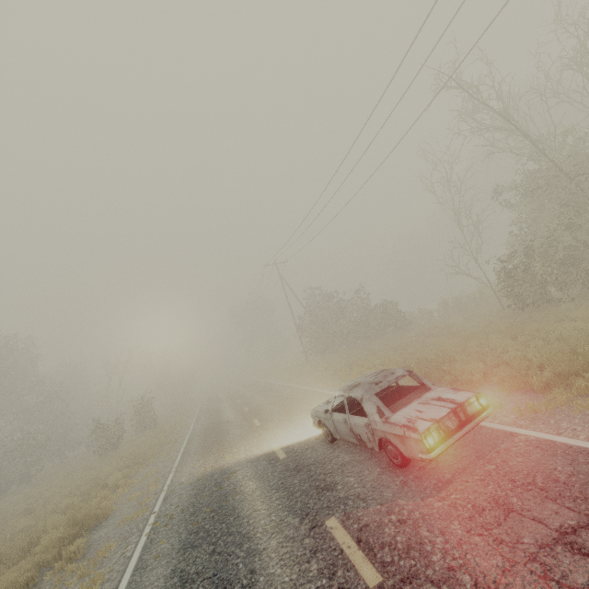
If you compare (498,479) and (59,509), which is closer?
(498,479)

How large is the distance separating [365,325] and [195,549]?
24087 mm

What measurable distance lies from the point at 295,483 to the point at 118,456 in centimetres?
1834

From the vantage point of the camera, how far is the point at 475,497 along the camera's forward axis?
399 cm

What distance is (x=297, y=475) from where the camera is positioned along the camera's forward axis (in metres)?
6.61

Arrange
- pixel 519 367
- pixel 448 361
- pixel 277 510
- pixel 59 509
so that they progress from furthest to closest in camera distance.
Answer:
pixel 59 509 > pixel 448 361 > pixel 519 367 > pixel 277 510

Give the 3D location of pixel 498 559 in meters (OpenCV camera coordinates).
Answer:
(2.10, 2.73, 3.03)

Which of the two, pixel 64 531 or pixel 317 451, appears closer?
pixel 317 451

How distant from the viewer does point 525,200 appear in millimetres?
14789

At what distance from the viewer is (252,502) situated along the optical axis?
621 centimetres

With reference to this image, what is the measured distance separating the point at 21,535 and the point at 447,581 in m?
15.7

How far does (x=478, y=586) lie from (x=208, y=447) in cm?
1165

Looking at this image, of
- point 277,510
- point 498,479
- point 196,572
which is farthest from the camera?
point 277,510

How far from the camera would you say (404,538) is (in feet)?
12.3

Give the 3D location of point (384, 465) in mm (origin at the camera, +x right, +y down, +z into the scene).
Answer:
(1723, 3279, 5656)

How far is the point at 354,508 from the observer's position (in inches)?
185

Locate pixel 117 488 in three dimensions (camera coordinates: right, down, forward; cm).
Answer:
(-756, 826, 1256)

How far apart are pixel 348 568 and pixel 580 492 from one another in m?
2.90

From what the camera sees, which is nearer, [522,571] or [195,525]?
[522,571]

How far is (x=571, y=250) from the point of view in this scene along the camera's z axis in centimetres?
1298

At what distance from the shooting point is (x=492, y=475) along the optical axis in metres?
4.30
